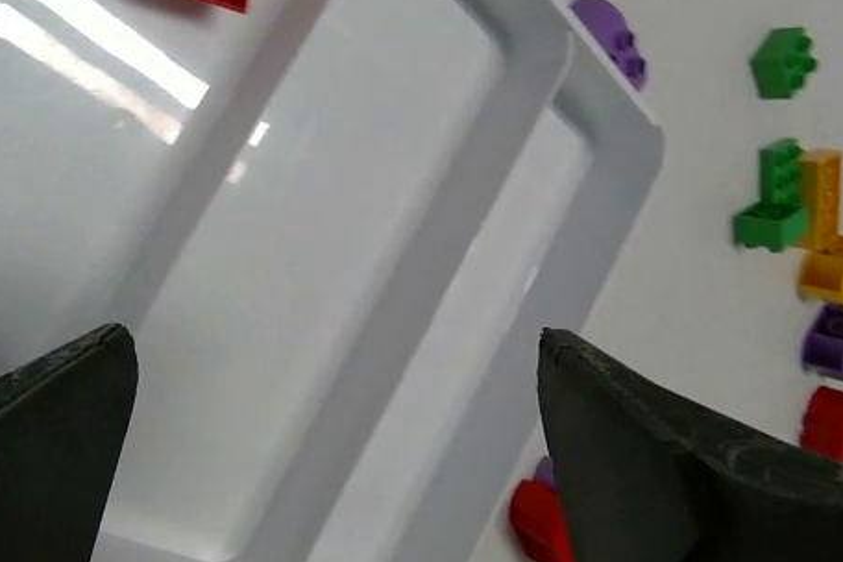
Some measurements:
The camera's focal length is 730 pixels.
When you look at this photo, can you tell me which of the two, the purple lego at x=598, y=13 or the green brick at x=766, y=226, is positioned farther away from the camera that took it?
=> green brick
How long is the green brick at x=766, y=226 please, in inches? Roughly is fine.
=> 2
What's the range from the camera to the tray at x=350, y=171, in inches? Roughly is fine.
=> 12
